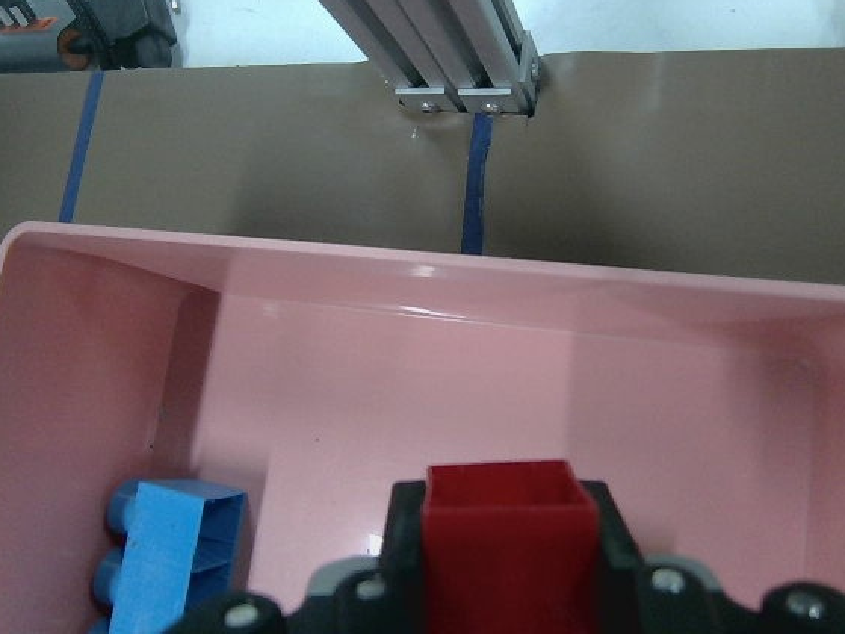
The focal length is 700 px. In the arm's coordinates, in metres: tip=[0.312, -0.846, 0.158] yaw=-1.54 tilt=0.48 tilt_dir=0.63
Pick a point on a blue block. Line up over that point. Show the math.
Blue block: pixel (180, 524)
Spot straight below the gripper: (499, 524)
Offset right in the picture ≈ -0.172 m
Offset up in the picture ≈ -0.008 m
Picture right, in the arm's axes = (cos(yaw), sin(yaw)) = (cos(-1.54), sin(-1.54)) = (0.031, -1.000)
Picture up, in the arm's axes = (-sin(yaw), cos(yaw)) = (1.000, 0.031)
Move = offset right × picture right + offset up × picture up = -0.172 × (0.031, -1.000) + (-0.008) × (1.000, 0.031) = (-0.013, 0.172) m
New position = tip + move = (0.312, -0.846) + (-0.013, 0.172) = (0.299, -0.674) m
Distance to move = √((-0.013)² + 0.172²) = 0.172 m
Lined up already (within 0.02 m)? 0.172 ≥ 0.02, so no
